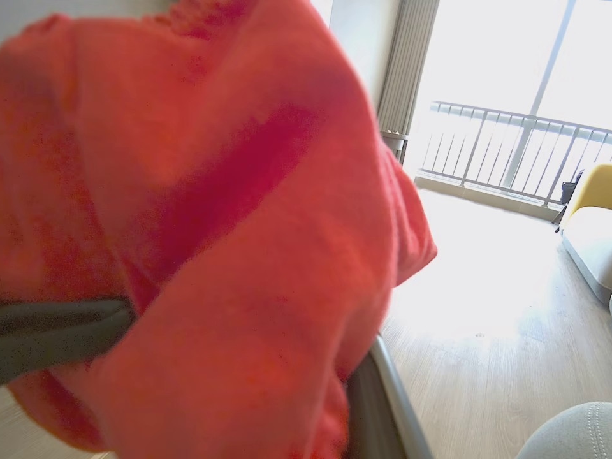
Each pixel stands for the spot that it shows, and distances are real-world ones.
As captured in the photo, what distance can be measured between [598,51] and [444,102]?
1.374 meters

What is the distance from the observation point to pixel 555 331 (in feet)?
3.720

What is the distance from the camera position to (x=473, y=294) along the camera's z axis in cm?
132.7

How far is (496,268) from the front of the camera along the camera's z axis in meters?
1.625

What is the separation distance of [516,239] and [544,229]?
2.213ft

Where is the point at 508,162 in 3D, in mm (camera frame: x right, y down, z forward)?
(2113, -701, 3154)

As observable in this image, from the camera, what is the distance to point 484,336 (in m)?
1.055

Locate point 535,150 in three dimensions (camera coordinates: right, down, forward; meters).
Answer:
(2.306, -0.793, 3.010)

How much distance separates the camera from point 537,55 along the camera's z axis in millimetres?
2824

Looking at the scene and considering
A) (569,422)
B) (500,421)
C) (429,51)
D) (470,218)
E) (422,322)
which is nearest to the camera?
(569,422)

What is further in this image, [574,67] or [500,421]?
[574,67]

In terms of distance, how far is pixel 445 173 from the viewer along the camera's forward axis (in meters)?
3.499

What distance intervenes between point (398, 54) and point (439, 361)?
322.5 centimetres

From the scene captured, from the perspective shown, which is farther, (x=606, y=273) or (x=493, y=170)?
(x=493, y=170)

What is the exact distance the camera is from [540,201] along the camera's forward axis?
9.873 ft

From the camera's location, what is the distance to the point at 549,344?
41.43 inches

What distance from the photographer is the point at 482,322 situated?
1139 millimetres

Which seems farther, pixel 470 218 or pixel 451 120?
pixel 451 120

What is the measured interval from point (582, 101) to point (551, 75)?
0.371 metres

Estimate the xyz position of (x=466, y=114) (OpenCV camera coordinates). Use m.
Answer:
(1.709, -1.226, 3.254)

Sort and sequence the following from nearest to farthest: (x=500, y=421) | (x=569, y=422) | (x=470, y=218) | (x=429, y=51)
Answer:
(x=569, y=422) → (x=500, y=421) → (x=470, y=218) → (x=429, y=51)

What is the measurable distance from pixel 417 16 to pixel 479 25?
0.641 m

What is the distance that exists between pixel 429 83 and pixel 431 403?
335.9 cm
